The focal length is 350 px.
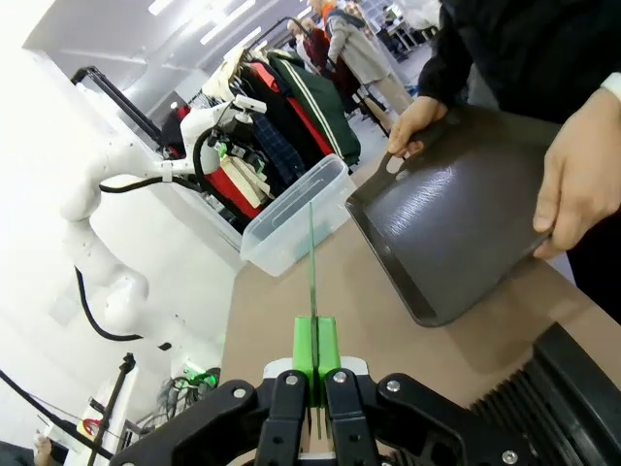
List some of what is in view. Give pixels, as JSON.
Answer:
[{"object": "PCB", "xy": [311, 263]}]

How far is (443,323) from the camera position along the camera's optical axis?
0.29 meters

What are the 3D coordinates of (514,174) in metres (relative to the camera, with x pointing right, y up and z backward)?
(0.248, 0.080, -0.372)

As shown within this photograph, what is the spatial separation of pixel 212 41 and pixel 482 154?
18.413 ft

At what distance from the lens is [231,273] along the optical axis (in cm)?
211.3

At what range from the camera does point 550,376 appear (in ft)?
0.79

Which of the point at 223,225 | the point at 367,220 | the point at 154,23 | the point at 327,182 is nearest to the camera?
the point at 367,220

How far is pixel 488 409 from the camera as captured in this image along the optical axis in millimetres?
273

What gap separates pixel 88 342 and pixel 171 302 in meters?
0.81

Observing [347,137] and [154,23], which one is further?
[154,23]

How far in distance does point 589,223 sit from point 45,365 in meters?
2.92

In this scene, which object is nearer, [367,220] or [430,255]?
[430,255]

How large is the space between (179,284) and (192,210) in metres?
0.48

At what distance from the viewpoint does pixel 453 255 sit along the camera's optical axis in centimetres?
37.4

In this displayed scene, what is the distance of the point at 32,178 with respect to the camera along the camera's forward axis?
63.26 inches

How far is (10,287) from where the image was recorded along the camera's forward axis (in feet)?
5.83

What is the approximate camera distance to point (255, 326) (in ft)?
2.46

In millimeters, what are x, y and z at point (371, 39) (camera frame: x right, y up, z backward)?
(599, 1985, -3051)
